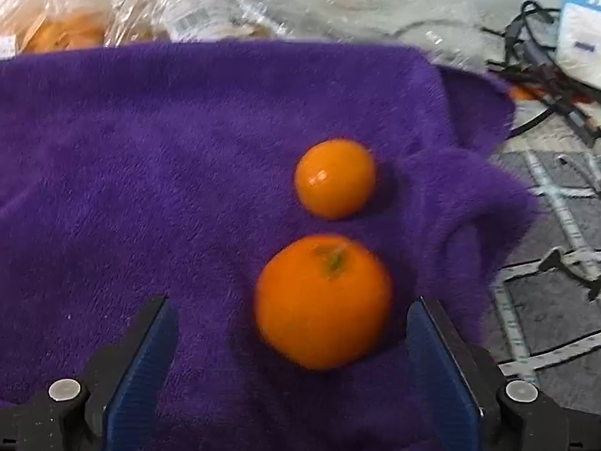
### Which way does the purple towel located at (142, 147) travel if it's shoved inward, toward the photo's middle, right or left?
Right.

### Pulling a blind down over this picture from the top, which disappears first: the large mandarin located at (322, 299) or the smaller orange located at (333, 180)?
The smaller orange.

